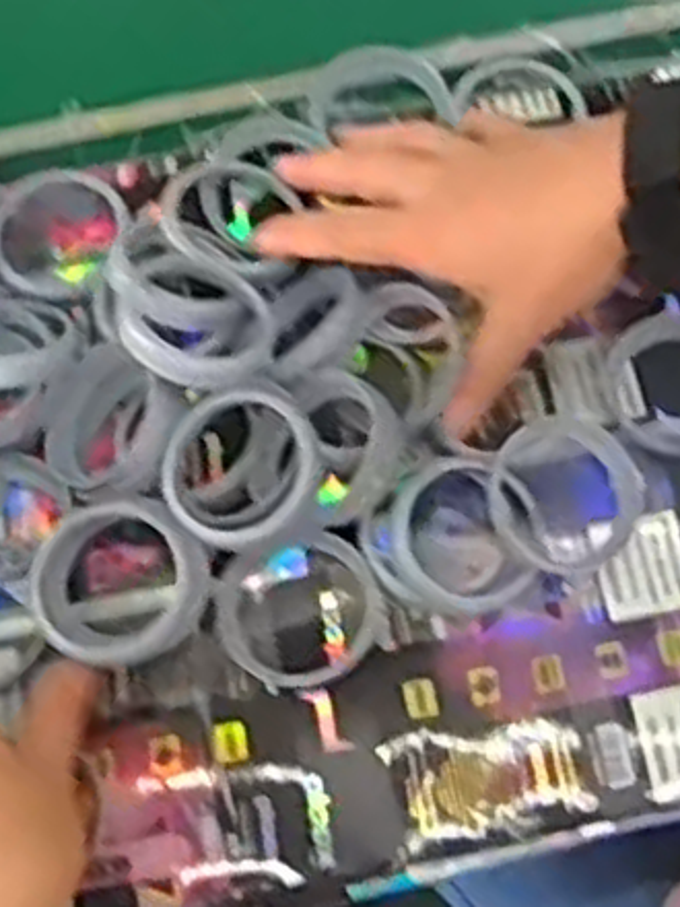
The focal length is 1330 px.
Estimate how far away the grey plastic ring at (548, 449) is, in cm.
51.5
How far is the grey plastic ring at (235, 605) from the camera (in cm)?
49.8
